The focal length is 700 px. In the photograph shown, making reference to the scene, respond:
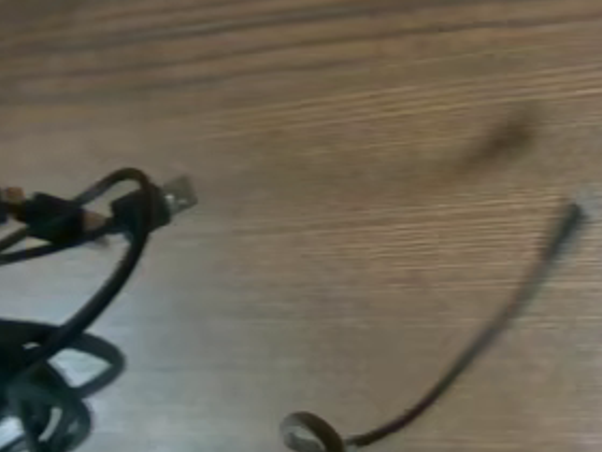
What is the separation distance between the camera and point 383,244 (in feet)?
0.985

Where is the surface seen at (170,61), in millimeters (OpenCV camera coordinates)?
(-56, -72, 313)

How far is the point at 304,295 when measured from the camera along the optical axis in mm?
320

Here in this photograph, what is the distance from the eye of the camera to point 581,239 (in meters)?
0.270

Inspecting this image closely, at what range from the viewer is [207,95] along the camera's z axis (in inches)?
12.22

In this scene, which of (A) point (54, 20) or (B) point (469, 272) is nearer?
(B) point (469, 272)

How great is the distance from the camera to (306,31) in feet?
0.945

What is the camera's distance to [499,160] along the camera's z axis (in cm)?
27.4

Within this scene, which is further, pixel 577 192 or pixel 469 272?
pixel 469 272

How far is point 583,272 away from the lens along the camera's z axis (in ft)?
0.896

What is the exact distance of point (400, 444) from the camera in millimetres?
323

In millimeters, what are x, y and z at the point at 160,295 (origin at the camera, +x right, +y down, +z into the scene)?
(-67, 34, 347)

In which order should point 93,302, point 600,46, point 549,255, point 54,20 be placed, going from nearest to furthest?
point 600,46 → point 549,255 → point 54,20 → point 93,302

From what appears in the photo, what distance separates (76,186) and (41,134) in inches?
1.15

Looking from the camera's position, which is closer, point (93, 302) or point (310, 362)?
point (310, 362)

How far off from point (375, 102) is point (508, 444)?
0.532 ft

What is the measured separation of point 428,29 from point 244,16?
0.079 m

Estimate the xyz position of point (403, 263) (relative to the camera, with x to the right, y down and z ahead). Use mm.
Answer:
(45, 16, 299)

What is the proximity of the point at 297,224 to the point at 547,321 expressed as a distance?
0.115 meters

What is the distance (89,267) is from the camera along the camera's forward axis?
35.8 centimetres

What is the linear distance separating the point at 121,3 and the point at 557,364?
0.804 feet

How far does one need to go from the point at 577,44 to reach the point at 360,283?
133 millimetres

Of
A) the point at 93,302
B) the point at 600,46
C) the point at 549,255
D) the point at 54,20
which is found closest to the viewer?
the point at 600,46
